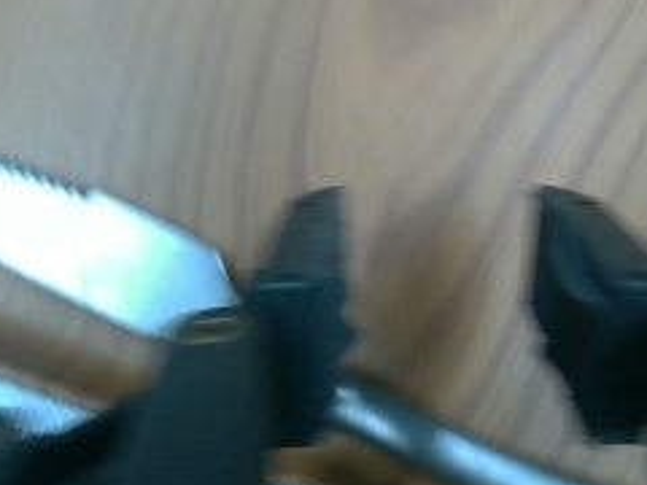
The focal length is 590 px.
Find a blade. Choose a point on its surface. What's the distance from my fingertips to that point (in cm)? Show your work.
Where the fingertips would meet: at (451, 269), depth ~ 11.2 cm
Blade: at (82, 243), depth ~ 11.9 cm
Ahead = object depth - fingertip depth = 11.9 - 11.2 = 0.7 cm
Right of the fingertips ~ -7.5 cm
Down from the fingertips ~ -0.5 cm
Straight-line distance = sqrt(ahead**2 + right**2 + down**2) = sqrt(0.7**2 + (-7.5)**2 + (-0.5)**2) = 7.5 cm
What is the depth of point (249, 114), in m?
0.124
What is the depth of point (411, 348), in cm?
12.8
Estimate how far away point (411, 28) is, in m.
0.128
